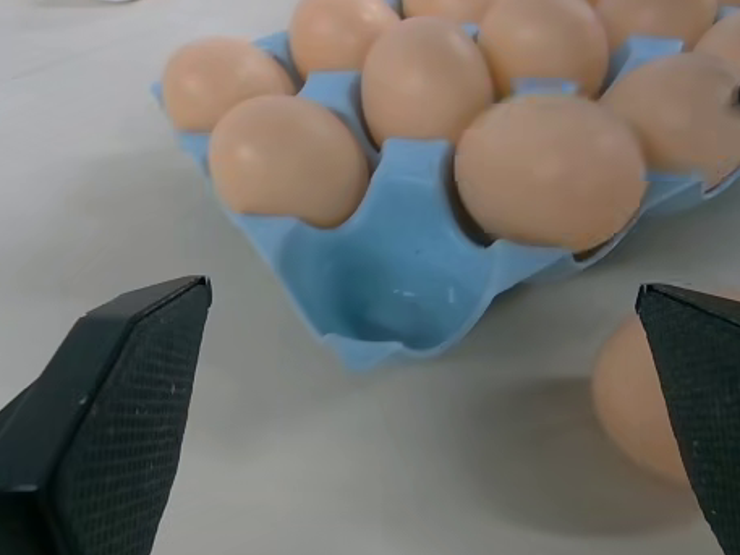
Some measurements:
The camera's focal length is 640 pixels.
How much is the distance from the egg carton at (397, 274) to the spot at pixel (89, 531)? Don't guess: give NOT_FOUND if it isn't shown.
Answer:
11.6 cm
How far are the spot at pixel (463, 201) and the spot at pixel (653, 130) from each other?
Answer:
5.5 cm
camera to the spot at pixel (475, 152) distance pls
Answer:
15.8 cm
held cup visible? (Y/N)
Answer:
N
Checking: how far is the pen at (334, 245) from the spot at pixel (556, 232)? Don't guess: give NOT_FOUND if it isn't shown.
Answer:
NOT_FOUND
